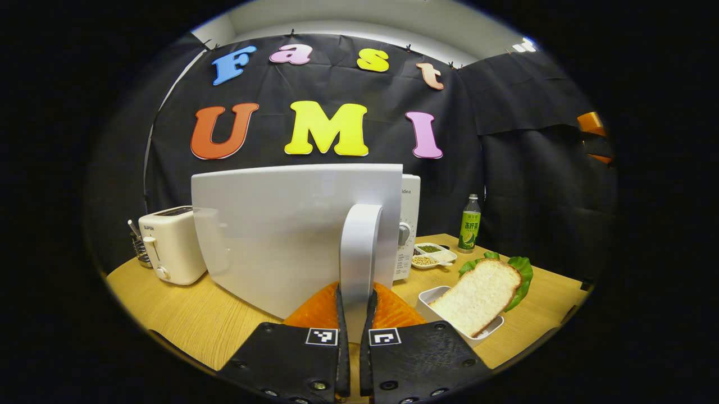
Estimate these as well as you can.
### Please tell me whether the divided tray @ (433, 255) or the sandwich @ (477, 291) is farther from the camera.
The divided tray.

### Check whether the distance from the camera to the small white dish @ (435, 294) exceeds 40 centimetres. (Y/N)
N.

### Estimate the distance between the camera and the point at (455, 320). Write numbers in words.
Sixteen centimetres.

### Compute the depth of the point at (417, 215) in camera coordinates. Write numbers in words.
Thirty centimetres.

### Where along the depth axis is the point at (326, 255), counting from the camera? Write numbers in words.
Thirteen centimetres.

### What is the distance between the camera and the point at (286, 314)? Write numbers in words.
Fifteen centimetres.

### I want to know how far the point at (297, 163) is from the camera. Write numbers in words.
Sixty-four centimetres.

